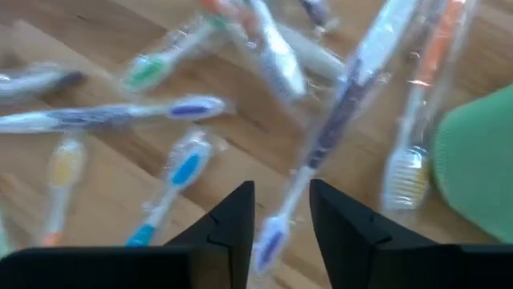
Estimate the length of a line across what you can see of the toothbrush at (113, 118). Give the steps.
True size ≈ 1.5 cm
Opposite edges: (112, 105), (115, 128)
Size in the image = √((115 − 112)² + (128 − 105)²) = 23 px
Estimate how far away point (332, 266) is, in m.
0.082
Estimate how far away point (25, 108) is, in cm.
18.2
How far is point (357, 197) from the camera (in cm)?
14.0
